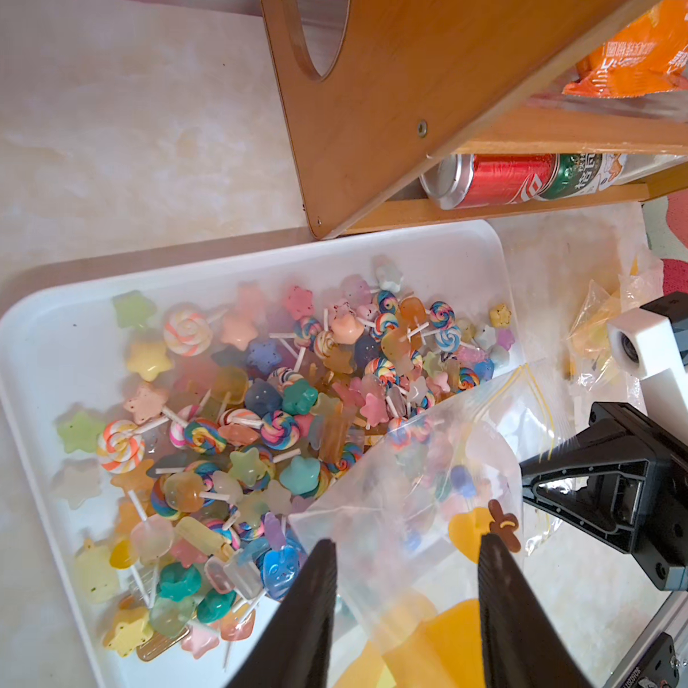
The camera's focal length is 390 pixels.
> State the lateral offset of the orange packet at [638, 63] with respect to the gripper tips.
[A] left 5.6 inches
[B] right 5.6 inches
[B] right 5.6 inches
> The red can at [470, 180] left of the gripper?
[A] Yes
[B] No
[B] No
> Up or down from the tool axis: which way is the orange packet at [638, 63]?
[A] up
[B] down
[A] up
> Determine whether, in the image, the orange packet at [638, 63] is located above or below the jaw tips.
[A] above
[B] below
[A] above
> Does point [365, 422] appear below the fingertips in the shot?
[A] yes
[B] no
[B] no
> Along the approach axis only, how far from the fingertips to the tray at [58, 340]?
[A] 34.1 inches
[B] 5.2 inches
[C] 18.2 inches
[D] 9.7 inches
[B] 5.2 inches
